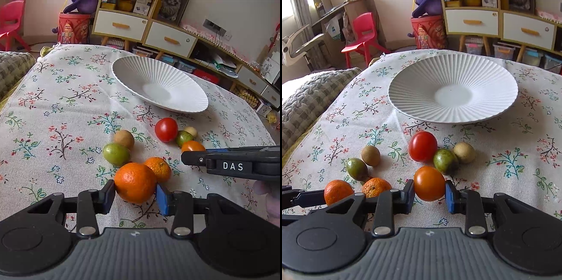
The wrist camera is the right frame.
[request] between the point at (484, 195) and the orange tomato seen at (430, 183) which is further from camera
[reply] the point at (484, 195)
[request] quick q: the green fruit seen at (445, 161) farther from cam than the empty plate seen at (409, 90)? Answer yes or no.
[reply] no
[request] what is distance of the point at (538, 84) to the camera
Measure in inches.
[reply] 10.6 inches
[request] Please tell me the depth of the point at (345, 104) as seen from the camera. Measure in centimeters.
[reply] 32.1 centimeters
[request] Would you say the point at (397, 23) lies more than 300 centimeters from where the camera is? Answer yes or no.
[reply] no
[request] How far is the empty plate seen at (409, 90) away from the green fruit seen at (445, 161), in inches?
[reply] 5.8 inches
